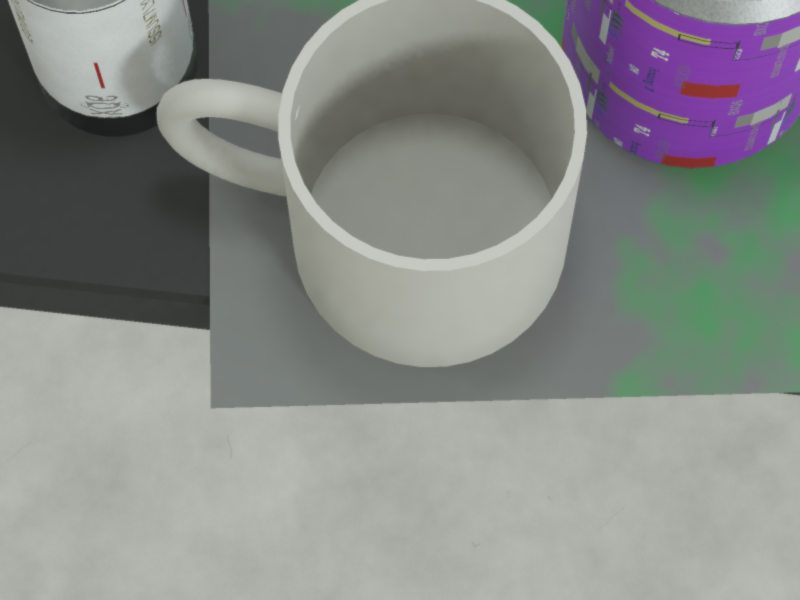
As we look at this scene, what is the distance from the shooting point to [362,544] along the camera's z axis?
5.017ft

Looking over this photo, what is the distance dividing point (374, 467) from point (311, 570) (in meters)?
0.075

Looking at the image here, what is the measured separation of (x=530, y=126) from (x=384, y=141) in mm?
47

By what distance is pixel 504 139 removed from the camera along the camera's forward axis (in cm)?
71.7

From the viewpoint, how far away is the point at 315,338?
0.704m

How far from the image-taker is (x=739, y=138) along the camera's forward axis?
27.38 inches

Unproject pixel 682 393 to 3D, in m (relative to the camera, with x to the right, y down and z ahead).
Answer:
(0.079, 0.026, 0.699)

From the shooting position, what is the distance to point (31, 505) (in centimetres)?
153.7

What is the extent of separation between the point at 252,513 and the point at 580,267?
0.849m

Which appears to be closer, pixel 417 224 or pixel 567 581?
pixel 417 224

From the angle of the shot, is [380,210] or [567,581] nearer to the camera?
[380,210]

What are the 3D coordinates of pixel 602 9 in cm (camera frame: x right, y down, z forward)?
(5.2, -7.5, 65.0)

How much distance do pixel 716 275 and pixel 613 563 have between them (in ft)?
2.736

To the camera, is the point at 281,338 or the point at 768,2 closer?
the point at 768,2

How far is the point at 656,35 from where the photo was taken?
63.6cm

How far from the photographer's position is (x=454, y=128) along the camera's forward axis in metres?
0.718

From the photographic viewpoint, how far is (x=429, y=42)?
67.1cm

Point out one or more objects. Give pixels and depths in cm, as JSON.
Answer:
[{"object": "mug", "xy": [413, 170], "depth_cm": 71.4}]
